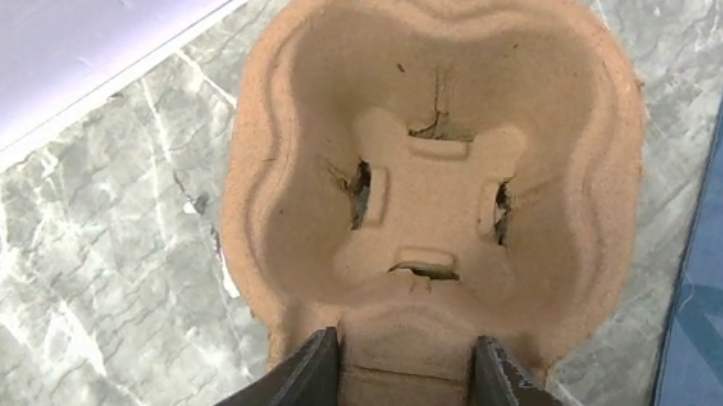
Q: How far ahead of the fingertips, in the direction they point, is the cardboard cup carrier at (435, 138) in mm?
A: Estimated 81 millimeters.
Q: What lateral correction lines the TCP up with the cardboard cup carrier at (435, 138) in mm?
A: Approximately 6 millimeters to the right.
